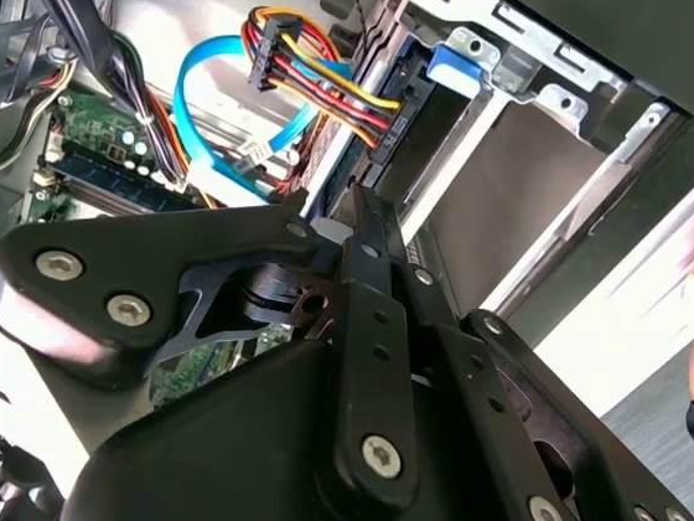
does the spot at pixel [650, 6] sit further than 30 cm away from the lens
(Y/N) N
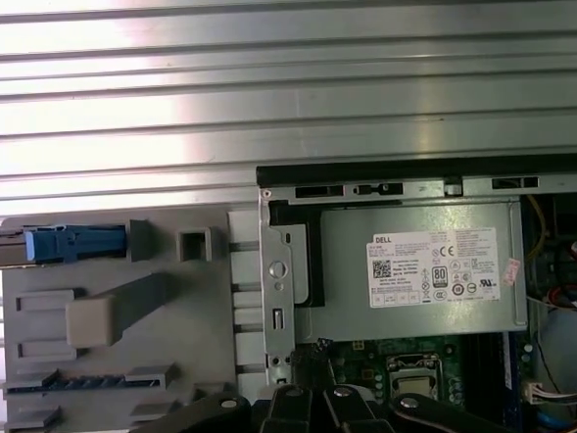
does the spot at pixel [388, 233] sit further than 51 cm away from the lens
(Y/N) N
